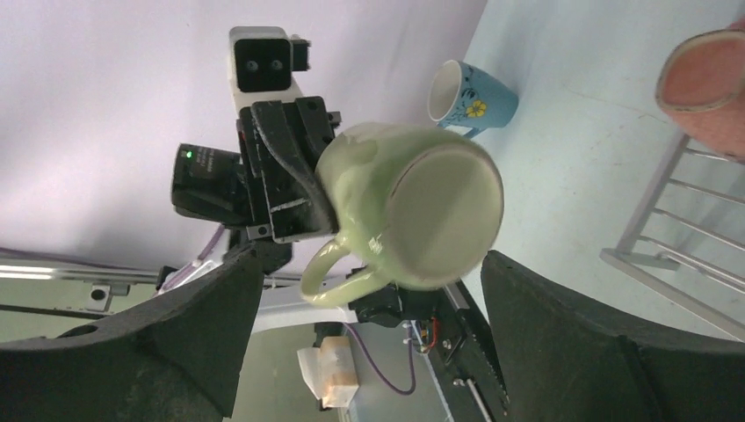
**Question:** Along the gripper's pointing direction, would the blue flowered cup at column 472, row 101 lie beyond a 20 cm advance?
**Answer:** Yes.

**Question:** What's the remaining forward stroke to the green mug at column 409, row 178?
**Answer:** Approx. 3.6 cm.

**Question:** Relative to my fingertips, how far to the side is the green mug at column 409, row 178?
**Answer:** Something like 1.7 cm right.

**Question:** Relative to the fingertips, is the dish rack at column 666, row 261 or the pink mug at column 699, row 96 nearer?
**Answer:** Closer one's the pink mug.

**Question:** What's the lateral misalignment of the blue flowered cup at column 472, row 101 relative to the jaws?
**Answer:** Looks like 12.4 cm right.

